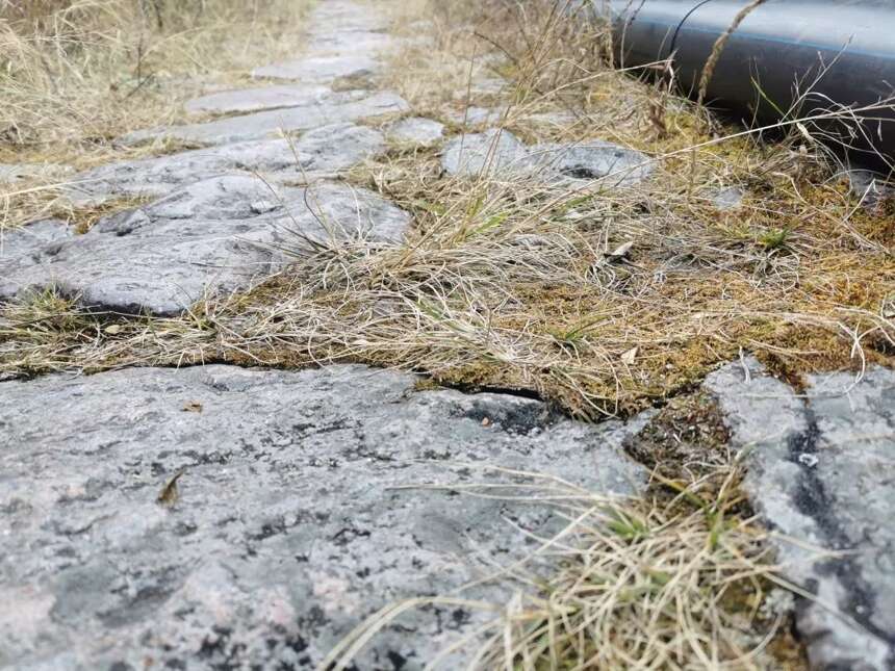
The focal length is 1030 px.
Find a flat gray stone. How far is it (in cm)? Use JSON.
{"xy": [233, 158], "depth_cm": 220.9}
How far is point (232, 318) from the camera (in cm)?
158.1
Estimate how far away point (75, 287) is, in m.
1.631
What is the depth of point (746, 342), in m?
1.426
